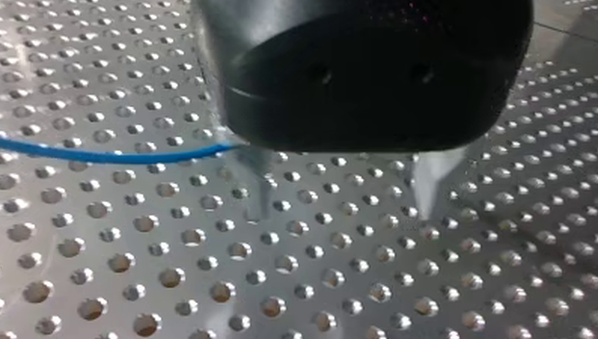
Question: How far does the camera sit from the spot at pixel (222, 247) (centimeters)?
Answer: The camera is separated from the spot at pixel (222, 247) by 18.9 centimeters.

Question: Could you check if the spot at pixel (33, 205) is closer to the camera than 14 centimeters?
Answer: no

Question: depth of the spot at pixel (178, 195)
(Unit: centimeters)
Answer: Seen from the camera, the spot at pixel (178, 195) lies at a depth of 20.4 centimeters.

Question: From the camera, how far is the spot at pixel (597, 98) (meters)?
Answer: In camera coordinates, the spot at pixel (597, 98) has a depth of 0.333 meters.

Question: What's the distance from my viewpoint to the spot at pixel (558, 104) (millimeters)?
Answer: From the lens, the spot at pixel (558, 104) is about 318 millimeters away.

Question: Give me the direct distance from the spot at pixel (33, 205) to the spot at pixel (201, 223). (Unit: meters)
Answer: The 3D distance between the spot at pixel (33, 205) and the spot at pixel (201, 223) comes to 0.066 meters.

